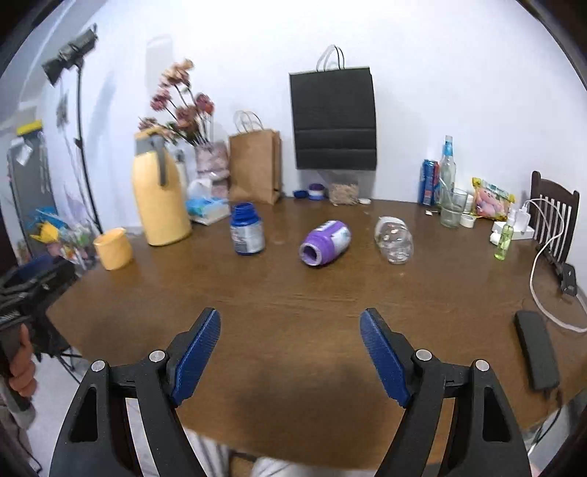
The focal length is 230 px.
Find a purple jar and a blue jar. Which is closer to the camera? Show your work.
Purple jar: at (325, 242), depth: about 38.2 cm
Blue jar: at (247, 229), depth: about 43.3 cm
Comparison: 38.2 < 43.3
Closer: purple jar
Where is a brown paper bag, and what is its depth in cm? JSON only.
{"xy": [254, 167], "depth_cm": 74.5}
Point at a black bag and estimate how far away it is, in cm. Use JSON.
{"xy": [333, 117], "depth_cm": 56.3}
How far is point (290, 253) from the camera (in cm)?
45.9
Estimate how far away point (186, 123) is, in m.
0.60
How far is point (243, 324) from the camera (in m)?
0.30
